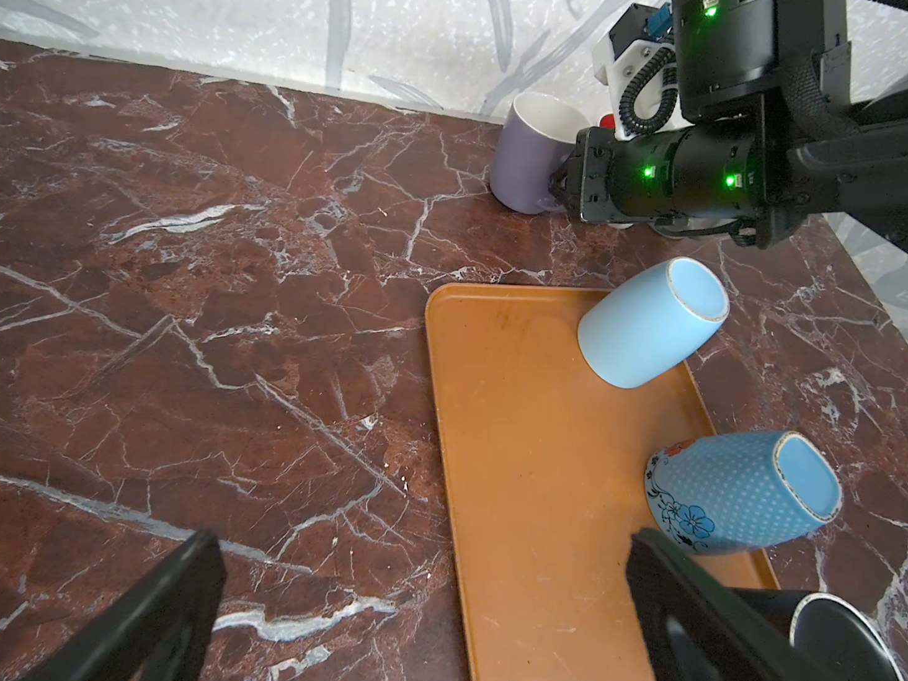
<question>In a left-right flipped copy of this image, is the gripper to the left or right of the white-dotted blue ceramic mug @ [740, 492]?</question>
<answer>right</answer>
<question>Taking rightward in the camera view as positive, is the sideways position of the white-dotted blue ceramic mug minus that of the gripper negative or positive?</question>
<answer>positive</answer>
